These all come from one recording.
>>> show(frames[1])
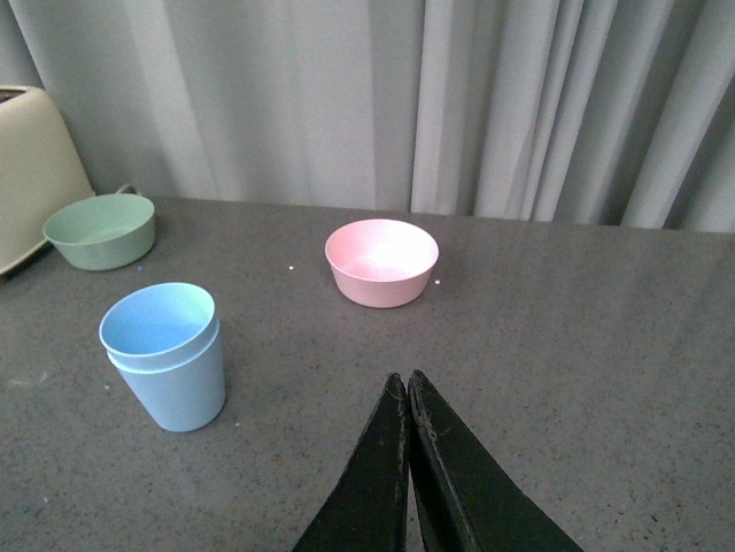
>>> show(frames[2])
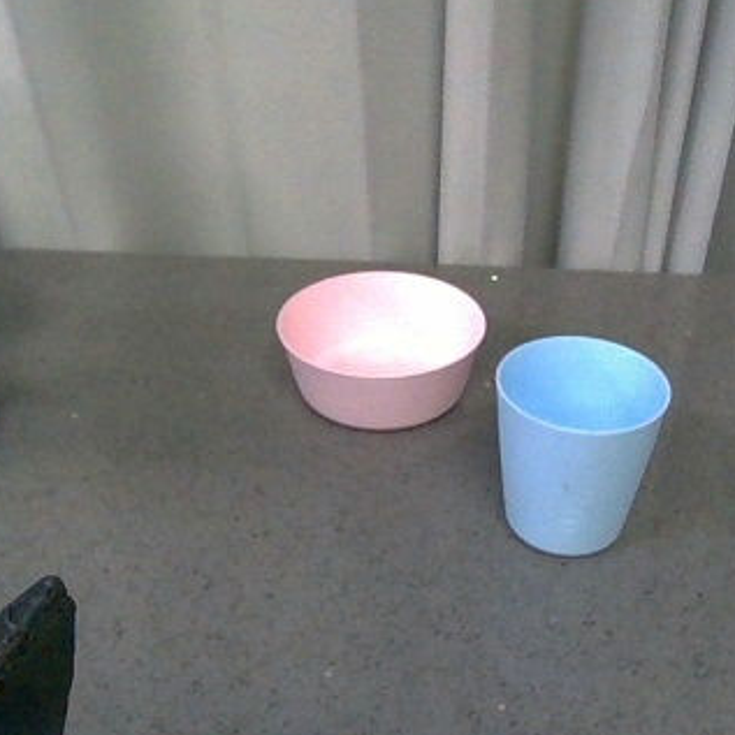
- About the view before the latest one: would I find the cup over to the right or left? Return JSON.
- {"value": "left"}
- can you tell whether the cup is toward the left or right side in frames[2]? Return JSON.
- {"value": "right"}
